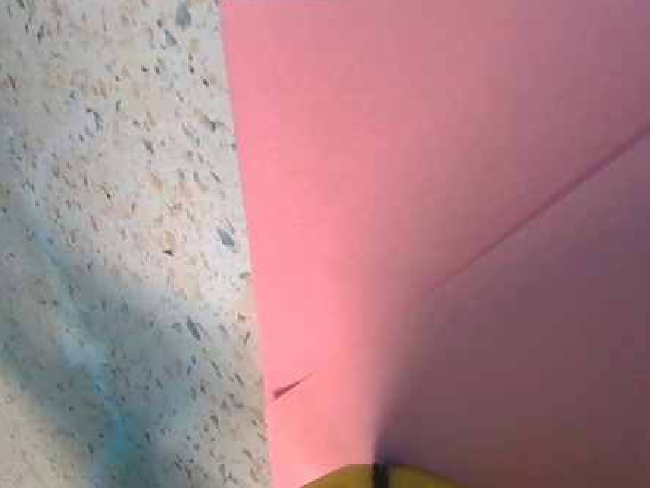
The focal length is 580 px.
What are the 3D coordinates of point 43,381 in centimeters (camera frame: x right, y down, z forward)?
(-9.4, 4.6, 19.7)

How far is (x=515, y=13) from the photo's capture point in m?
0.058

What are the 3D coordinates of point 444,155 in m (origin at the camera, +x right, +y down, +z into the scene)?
(0.015, -0.011, 0.070)

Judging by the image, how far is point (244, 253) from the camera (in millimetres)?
99

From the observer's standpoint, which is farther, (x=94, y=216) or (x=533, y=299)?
(x=94, y=216)

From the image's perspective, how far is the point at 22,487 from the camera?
0.896 ft

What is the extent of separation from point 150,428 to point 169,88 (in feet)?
0.298

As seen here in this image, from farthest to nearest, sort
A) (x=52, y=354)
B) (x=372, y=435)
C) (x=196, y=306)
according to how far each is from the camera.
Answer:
(x=52, y=354) → (x=196, y=306) → (x=372, y=435)

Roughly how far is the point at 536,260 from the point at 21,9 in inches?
4.60

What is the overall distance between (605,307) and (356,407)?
45mm

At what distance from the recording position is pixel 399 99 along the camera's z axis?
0.234 ft

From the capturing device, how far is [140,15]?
9.9cm

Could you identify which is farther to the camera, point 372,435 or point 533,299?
point 372,435

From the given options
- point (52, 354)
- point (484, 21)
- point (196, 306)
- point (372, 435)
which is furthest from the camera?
point (52, 354)

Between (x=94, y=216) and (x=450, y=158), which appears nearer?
(x=450, y=158)

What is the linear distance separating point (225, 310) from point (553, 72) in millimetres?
72

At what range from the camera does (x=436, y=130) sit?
69 mm

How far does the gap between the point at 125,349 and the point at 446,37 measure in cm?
11.3

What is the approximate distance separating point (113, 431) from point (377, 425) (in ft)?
0.354

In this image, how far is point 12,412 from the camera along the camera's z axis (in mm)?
238

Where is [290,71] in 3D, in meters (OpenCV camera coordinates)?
(-0.005, -0.023, 0.081)

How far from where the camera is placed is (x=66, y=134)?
5.10 inches

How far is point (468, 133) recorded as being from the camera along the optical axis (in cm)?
6.6
